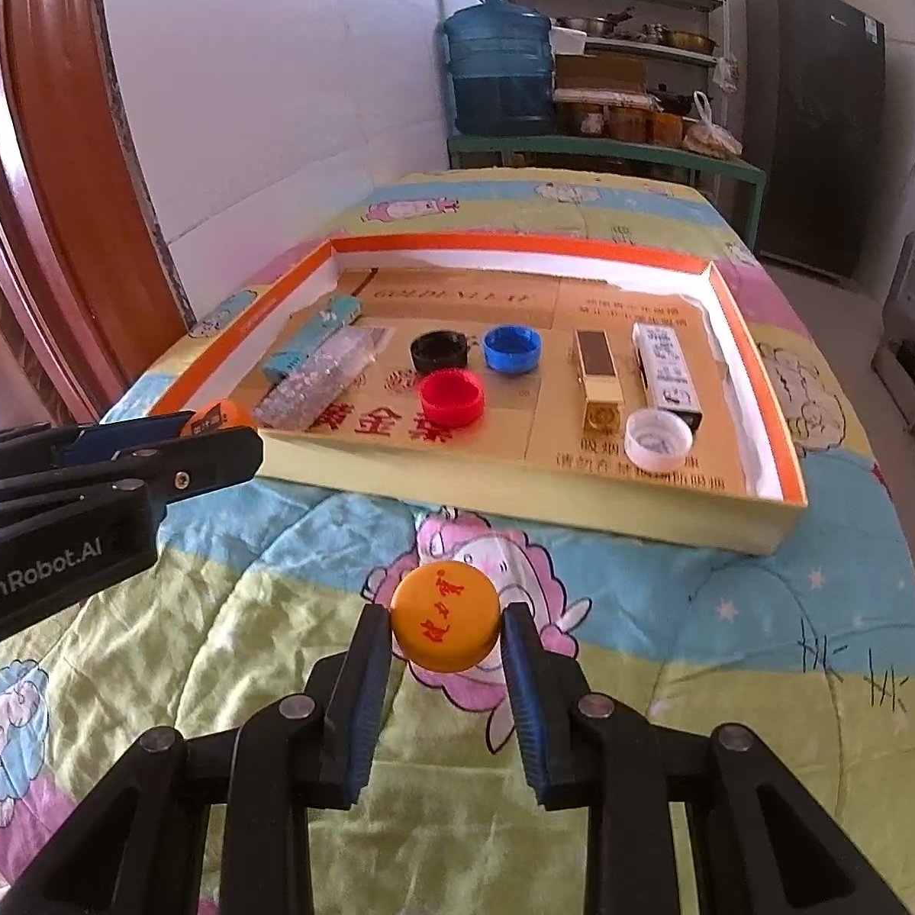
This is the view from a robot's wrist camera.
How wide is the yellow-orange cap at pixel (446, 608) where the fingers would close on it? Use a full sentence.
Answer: The yellow-orange cap at pixel (446, 608) is roughly 0.028 meters across.
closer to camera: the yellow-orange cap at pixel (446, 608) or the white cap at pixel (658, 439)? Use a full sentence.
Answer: Comparing the yellow-orange cap at pixel (446, 608) with the white cap at pixel (658, 439), the nearer to the camera is the yellow-orange cap.
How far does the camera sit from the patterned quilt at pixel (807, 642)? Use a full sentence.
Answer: The patterned quilt at pixel (807, 642) appears at a camera distance of 0.133 meters.
